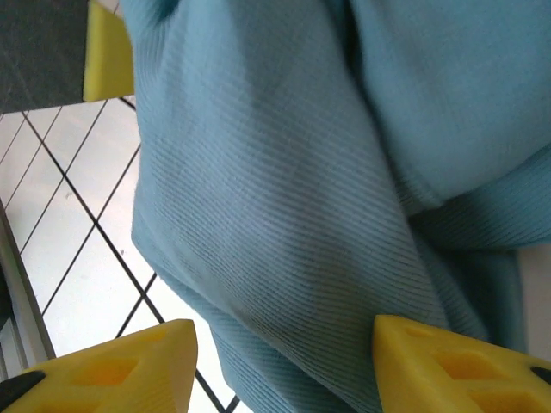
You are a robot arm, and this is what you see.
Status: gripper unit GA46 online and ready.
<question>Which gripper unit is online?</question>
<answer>Unit GA46</answer>
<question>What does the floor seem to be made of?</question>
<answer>It seems to be made of white tiles with dark grout lines.</answer>
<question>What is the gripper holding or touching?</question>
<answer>It doesn't appear to be gripping anything, though a blue ribbed cloth is right by its fingers.</answer>
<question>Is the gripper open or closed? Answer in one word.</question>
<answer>Open</answer>
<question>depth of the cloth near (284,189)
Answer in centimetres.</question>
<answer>8.3</answer>
